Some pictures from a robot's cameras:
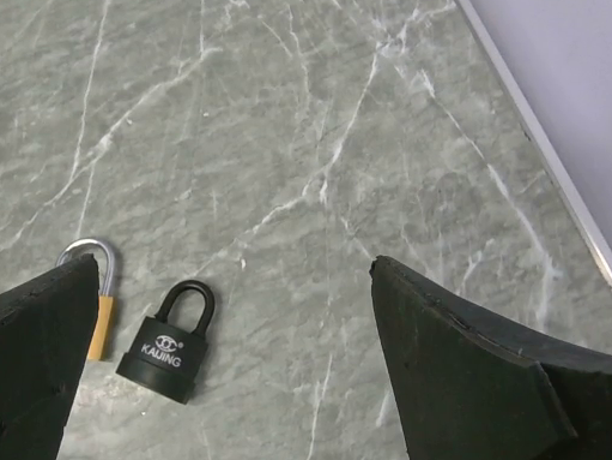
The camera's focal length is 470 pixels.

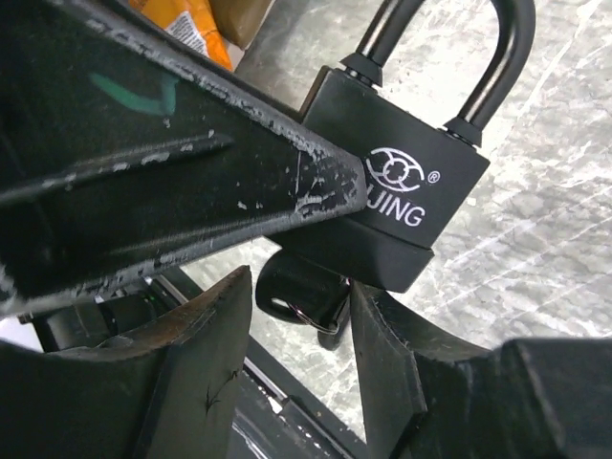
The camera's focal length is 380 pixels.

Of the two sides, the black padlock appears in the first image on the left.
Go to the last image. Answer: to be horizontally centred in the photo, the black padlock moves left.
